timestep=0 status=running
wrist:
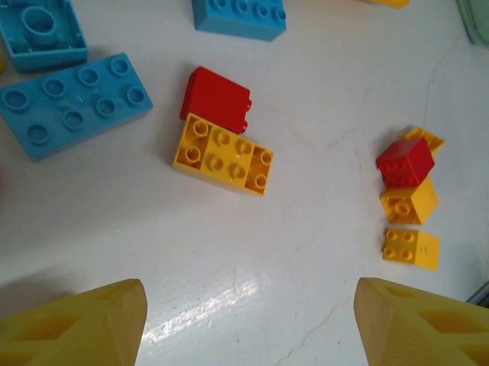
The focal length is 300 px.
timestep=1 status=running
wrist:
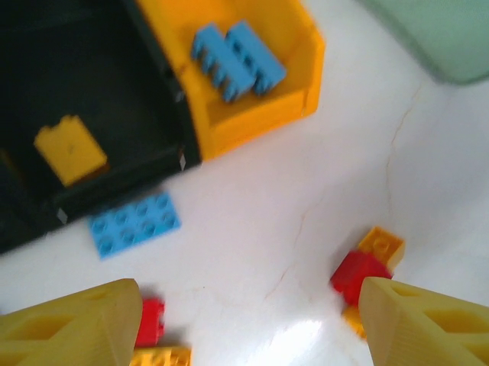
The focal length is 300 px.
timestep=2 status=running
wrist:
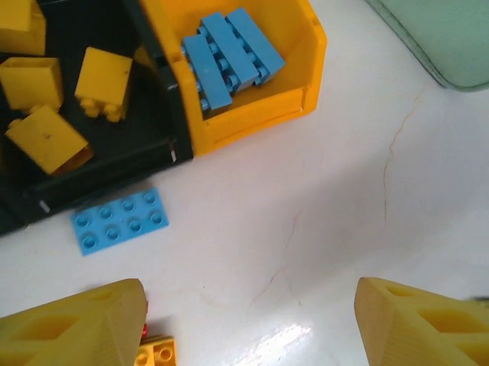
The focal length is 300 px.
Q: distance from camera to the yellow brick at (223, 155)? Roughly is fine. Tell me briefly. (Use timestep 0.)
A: Approximately 7 inches.
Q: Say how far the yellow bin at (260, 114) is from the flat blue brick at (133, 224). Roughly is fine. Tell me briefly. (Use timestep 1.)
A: My estimate is 5 inches.
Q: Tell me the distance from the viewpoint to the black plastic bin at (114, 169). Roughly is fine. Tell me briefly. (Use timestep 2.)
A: Close to 8 inches.
